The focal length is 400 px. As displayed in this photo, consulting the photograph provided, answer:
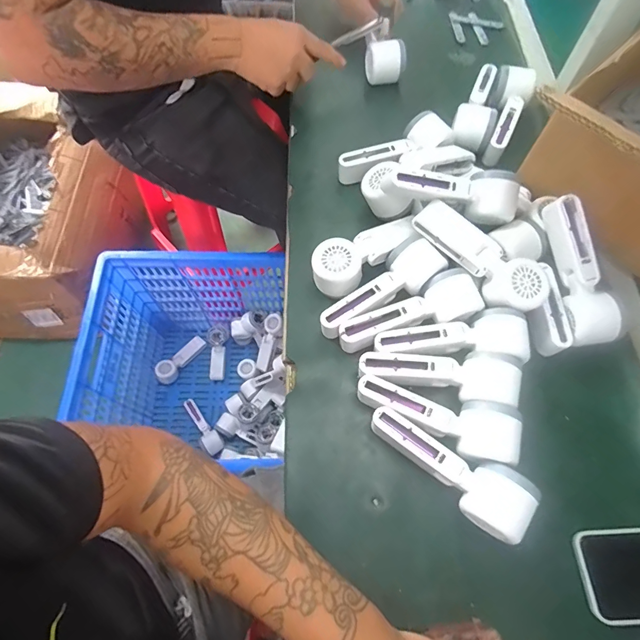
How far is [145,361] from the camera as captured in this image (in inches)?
44.12

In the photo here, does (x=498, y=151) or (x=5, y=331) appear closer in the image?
(x=498, y=151)

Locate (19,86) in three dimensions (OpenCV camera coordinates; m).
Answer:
(-0.809, -0.627, 1.078)

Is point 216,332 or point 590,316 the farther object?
point 216,332

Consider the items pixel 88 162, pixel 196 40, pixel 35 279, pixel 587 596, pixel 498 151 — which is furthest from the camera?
pixel 88 162

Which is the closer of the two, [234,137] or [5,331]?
[234,137]

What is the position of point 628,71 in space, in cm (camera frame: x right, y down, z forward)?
(48.2, -38.8, 62.6)

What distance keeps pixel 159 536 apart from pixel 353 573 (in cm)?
18.6

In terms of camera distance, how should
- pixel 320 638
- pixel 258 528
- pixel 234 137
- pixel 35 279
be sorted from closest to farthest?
pixel 320 638
pixel 258 528
pixel 234 137
pixel 35 279

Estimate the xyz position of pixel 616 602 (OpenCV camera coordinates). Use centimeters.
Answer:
(27.2, 25.9, 36.8)

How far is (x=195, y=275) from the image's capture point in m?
1.001

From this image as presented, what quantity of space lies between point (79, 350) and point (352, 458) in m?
0.655

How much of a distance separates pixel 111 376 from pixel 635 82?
3.726ft

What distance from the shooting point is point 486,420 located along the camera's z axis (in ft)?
1.324

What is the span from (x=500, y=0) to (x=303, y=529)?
99.4cm

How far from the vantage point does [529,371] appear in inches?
18.38

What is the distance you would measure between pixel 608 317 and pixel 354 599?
15.24 inches

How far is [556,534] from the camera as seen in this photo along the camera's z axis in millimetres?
391

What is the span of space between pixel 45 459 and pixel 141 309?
886mm

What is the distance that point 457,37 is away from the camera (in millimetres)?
719

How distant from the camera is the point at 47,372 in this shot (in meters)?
1.344

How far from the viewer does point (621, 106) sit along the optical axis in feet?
1.961

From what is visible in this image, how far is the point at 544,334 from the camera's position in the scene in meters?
0.451
